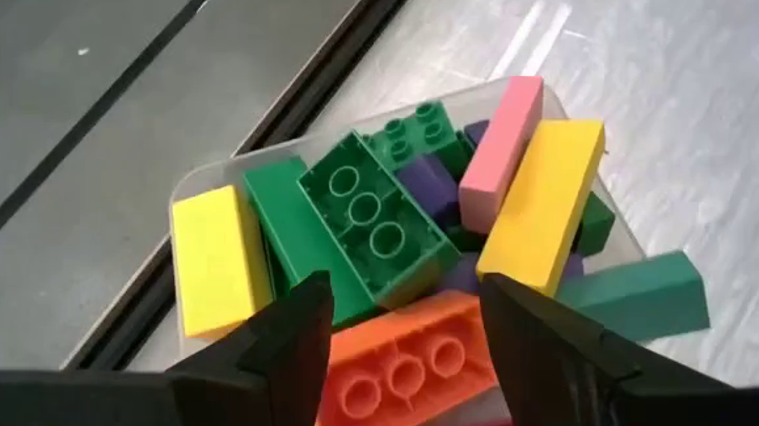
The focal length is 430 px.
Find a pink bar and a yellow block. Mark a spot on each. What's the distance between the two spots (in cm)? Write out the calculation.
Pink bar: pixel (502, 136), depth ≈ 16.7 cm
Yellow block: pixel (216, 260), depth ≈ 17.4 cm
Difference in the image plane ≈ 12.5 cm
Depth difference = 17.4 - 16.7 = 0.7 cm
Straight-line distance = √(difference in the image plane² + depth difference²) = √(12.5² + 0.7²) = 12.5 cm
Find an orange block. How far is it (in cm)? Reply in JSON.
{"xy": [412, 362], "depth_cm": 13.4}
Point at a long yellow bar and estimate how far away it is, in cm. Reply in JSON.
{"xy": [543, 206], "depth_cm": 15.0}
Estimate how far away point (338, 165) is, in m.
0.174
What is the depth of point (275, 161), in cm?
20.1
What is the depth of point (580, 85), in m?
0.267
